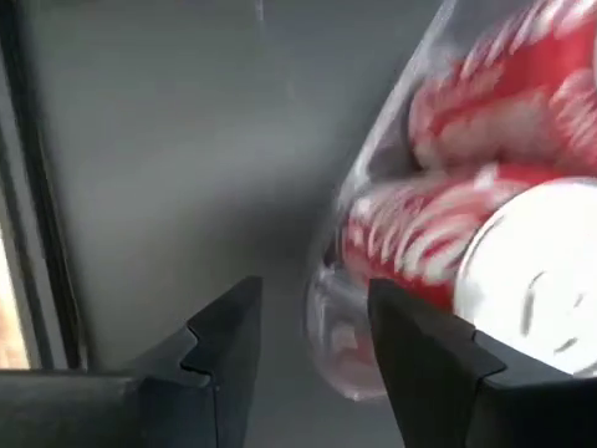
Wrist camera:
* **the can at column 580, row 42 approach-axis distance ahead of gripper (inches):** 0.9
* **the can at column 580, row 42 left/right of gripper:** right
* **Image-frame vertical shift to point the jaws at the can at column 580, row 42:** up
